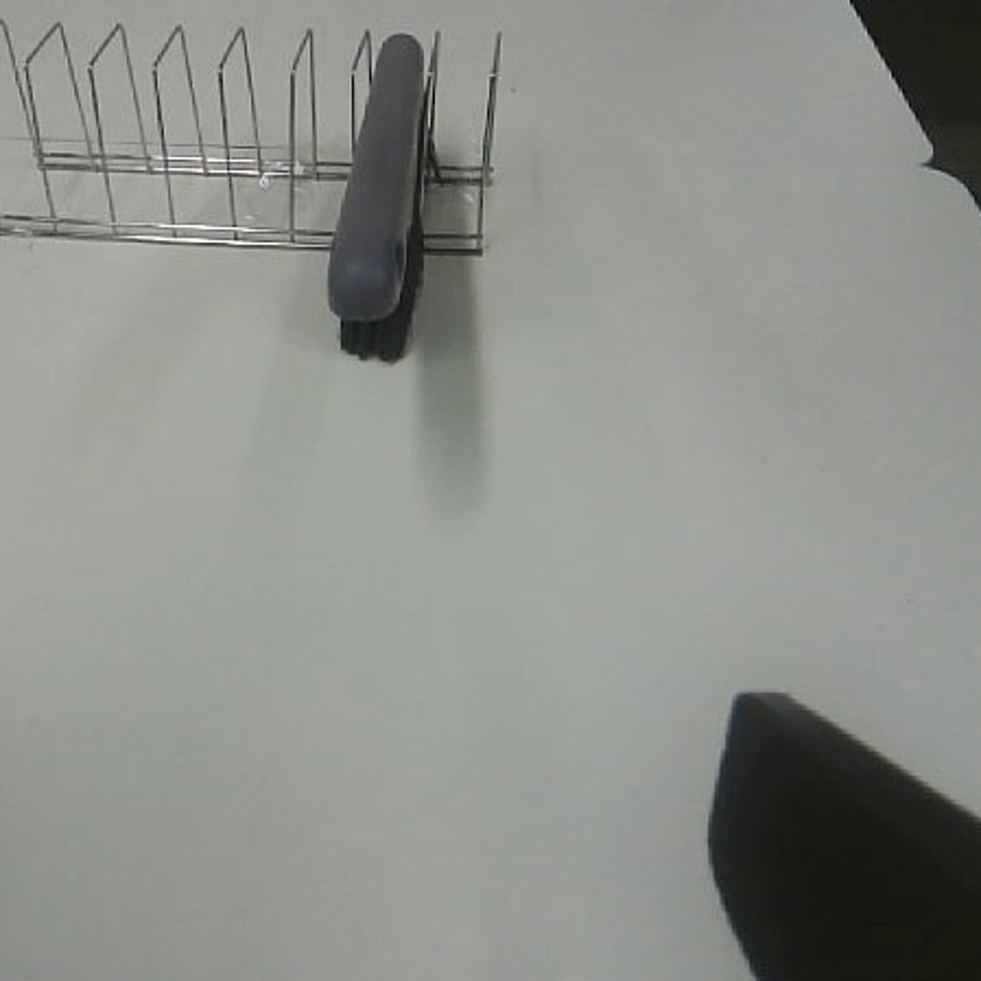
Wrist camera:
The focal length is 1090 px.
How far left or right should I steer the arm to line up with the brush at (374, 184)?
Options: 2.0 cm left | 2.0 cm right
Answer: 2.0 cm right
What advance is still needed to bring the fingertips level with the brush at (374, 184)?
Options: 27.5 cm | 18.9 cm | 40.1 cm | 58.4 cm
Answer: 40.1 cm
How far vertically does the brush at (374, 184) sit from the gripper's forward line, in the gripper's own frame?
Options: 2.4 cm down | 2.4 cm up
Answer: 2.4 cm up
